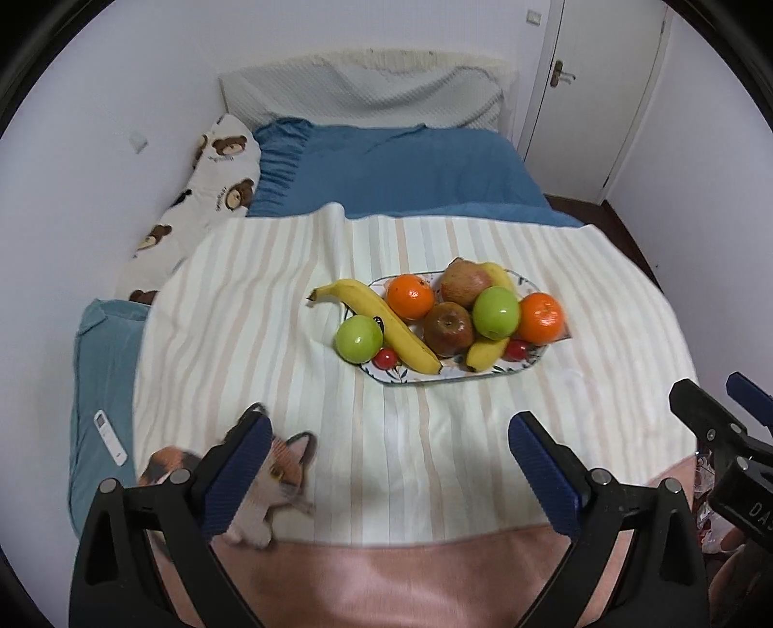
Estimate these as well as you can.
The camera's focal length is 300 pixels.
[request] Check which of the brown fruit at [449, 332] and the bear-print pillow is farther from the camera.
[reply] I think the bear-print pillow.
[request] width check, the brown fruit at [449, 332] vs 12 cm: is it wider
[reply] no
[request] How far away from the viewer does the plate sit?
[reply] The depth is 34.4 cm.
